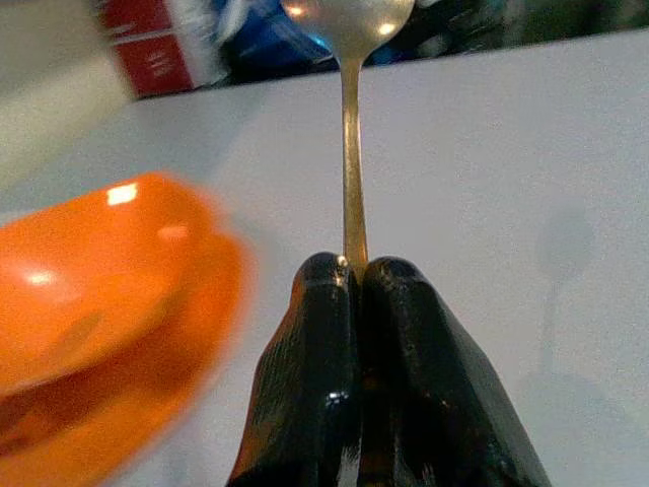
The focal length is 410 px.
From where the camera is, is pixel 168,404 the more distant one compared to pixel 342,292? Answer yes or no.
yes
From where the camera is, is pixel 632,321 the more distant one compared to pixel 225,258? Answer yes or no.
no
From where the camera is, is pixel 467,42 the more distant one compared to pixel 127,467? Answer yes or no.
yes
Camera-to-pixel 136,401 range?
The camera is 0.214 metres from pixel 136,401.
